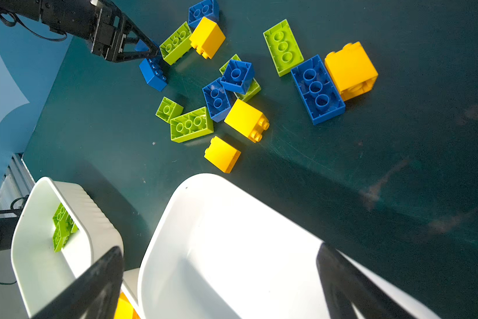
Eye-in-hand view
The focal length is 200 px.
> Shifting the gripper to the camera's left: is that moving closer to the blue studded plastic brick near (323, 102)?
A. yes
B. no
B
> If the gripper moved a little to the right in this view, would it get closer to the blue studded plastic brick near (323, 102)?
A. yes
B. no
A
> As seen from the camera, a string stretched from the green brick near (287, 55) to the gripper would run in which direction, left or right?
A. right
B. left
B
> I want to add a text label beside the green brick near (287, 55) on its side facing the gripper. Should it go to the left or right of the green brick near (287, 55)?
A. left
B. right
A
